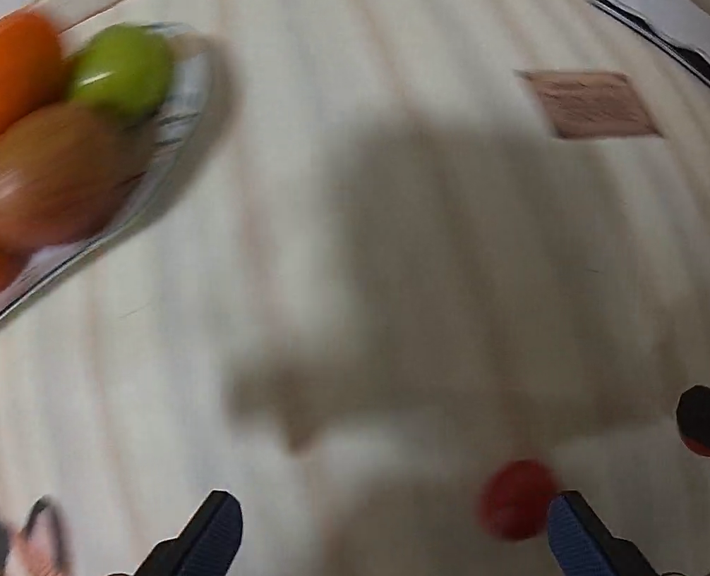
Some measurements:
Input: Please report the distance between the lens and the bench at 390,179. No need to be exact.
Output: 8 inches.
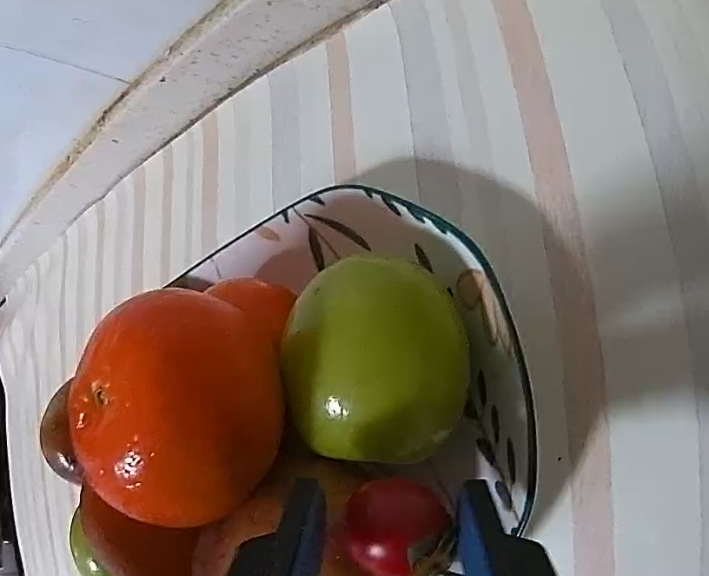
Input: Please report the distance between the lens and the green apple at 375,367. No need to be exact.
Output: 5 inches.
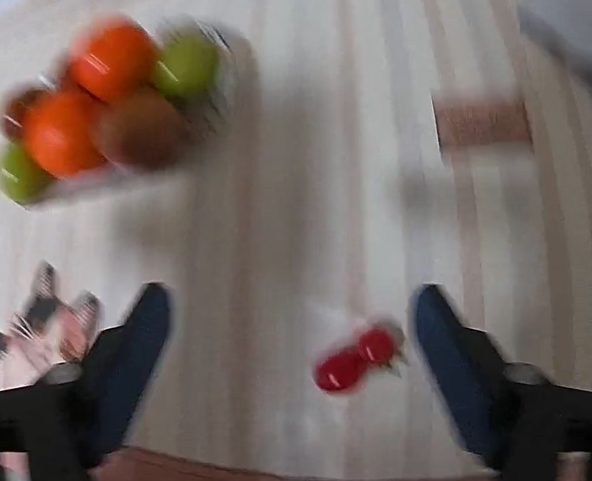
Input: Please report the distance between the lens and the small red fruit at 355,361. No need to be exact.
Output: 10 inches.
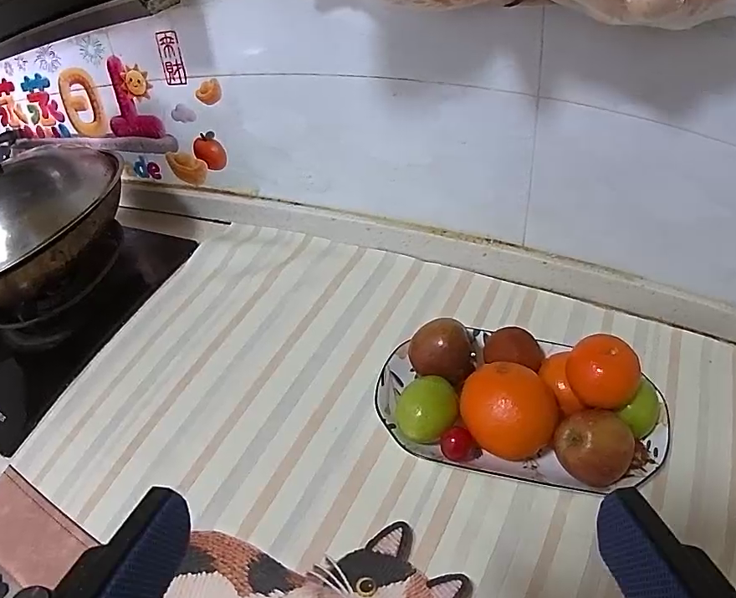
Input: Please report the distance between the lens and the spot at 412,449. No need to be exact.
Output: 17 inches.
